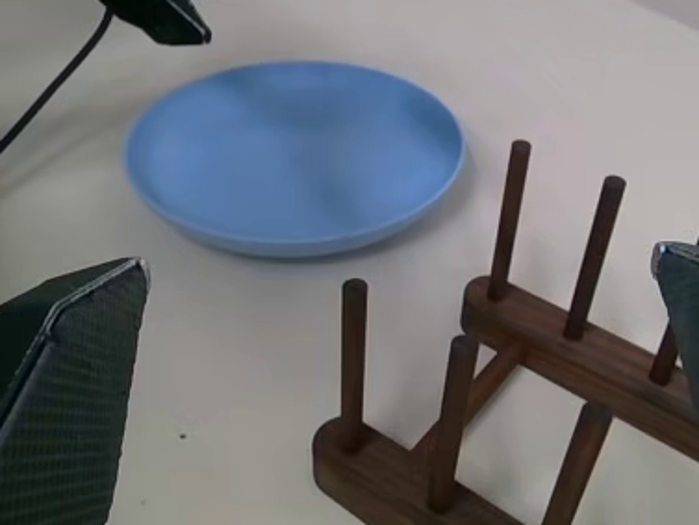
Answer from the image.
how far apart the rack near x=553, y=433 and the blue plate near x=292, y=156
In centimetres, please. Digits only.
21.9
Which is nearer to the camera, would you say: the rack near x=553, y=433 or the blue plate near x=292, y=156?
rack
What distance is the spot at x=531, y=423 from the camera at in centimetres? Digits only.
28.9
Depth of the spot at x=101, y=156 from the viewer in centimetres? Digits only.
42.9
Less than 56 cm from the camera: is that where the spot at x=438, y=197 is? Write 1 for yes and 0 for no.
1
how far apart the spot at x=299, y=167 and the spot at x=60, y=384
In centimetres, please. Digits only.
35.0
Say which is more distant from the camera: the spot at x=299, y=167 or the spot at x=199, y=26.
spot at x=299, y=167
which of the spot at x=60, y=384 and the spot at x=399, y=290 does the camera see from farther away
spot at x=399, y=290
